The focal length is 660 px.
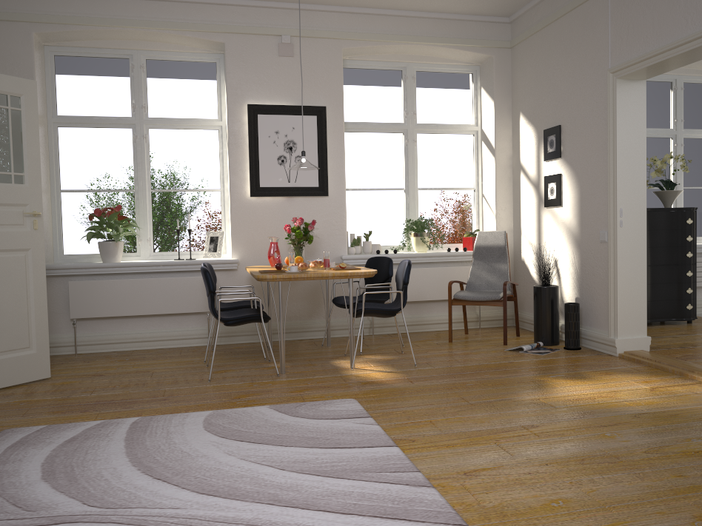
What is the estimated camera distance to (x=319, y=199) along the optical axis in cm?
640

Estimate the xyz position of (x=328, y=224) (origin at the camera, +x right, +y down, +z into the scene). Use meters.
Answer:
(-0.22, -0.38, 6.43)

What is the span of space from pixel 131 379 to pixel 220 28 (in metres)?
3.29

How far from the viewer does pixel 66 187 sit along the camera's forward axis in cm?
632

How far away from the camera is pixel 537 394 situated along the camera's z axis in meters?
4.01

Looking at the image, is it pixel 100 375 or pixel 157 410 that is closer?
pixel 157 410

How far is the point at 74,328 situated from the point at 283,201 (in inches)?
86.0

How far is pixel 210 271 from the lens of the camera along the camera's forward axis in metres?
5.68

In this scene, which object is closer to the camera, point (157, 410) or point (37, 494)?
point (37, 494)

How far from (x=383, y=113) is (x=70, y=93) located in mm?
3034

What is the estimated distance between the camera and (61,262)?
6.29m

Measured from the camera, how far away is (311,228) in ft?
18.9

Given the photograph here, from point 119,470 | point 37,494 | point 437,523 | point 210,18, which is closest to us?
point 437,523

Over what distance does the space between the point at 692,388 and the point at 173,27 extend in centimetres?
516

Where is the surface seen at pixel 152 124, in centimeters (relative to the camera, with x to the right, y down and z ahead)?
(-191, -133, 642)

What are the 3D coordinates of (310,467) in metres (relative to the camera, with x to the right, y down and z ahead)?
(-0.17, 0.89, 2.86)

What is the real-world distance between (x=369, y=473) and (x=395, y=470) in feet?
0.38

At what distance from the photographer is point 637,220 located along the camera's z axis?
5.08m

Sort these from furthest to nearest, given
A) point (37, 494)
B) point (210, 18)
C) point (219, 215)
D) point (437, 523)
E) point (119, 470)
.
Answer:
1. point (219, 215)
2. point (210, 18)
3. point (119, 470)
4. point (37, 494)
5. point (437, 523)

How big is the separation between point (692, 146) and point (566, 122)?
2.98 m

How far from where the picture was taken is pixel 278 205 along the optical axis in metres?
6.32

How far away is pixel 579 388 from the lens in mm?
4117
